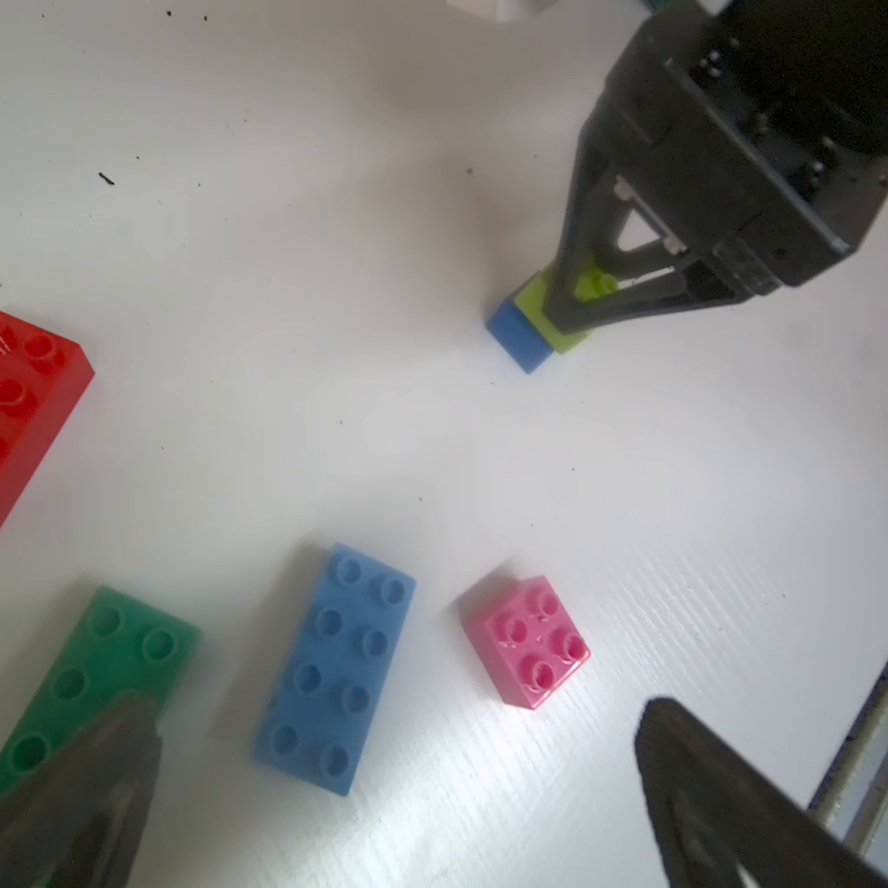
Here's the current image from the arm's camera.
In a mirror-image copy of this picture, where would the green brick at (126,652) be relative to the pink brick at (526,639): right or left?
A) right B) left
A)
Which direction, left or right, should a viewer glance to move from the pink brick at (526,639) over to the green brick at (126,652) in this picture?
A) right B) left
B)
